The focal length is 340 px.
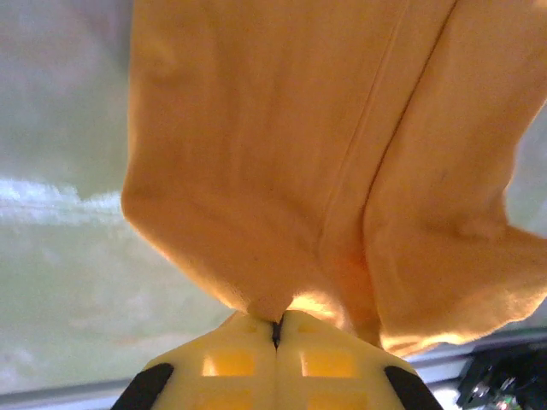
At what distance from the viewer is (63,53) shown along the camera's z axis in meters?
0.110

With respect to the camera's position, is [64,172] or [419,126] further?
[419,126]

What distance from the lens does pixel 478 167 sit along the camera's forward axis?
0.192 metres

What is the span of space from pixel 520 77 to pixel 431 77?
0.201 ft

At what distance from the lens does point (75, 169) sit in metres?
0.125

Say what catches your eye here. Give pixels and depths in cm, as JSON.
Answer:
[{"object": "orange shirt", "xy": [325, 154], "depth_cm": 15.8}, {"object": "pale green mottled tabletop", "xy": [60, 256], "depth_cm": 13.5}]

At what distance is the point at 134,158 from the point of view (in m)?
0.122

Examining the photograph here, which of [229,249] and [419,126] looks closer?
[229,249]

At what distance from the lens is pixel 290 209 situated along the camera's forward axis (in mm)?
155

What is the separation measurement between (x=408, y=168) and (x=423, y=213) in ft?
0.098

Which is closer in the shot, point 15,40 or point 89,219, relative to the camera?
point 15,40

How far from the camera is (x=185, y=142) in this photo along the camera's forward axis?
0.417 feet

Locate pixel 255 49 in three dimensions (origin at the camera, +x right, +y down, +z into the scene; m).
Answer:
(-0.007, -0.060, 0.129)

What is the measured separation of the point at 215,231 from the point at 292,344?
2.48 inches

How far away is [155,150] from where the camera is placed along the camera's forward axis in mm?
122

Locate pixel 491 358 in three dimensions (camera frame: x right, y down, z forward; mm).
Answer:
(207, 147, 317)

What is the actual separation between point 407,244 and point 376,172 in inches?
1.76

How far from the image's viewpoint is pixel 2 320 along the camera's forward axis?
13.6 centimetres
